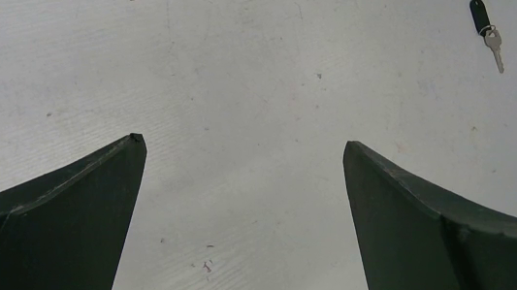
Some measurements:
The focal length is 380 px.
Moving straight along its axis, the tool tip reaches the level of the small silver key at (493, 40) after 26.4 cm.
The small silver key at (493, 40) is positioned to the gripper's right.
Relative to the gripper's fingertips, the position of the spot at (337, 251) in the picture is lower.
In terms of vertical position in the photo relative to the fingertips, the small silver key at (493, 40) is further up.
